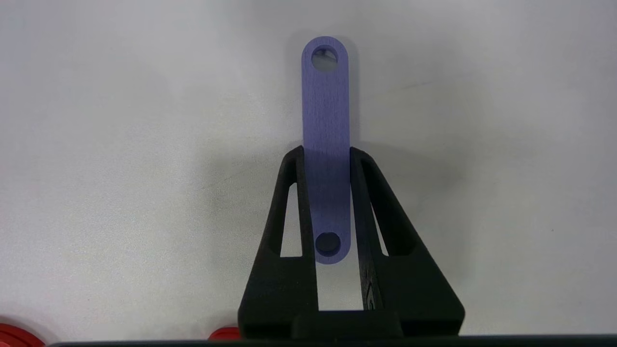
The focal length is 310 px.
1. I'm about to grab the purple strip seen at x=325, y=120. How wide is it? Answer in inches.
0.7 in
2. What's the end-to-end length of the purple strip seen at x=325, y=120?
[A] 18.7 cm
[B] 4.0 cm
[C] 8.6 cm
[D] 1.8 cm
C
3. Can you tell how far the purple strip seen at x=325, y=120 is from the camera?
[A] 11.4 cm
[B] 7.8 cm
A
